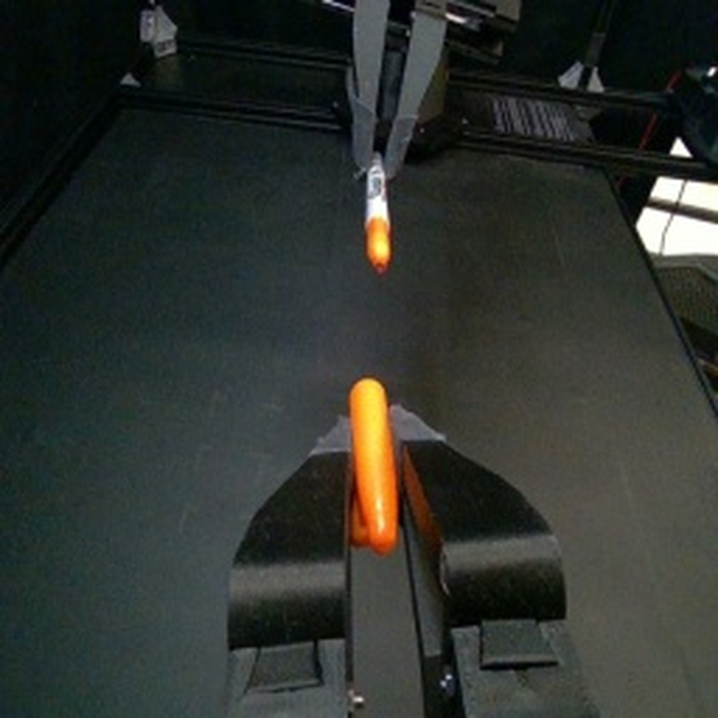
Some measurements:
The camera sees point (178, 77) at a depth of 71.3 centimeters.
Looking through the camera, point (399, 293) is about 48.1 centimeters away.
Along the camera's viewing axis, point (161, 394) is 39.0 centimeters out.
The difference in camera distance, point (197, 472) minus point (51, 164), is -17.6 centimeters.
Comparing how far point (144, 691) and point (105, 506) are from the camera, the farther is point (105, 506).
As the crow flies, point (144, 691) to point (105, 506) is 11.2 centimeters.
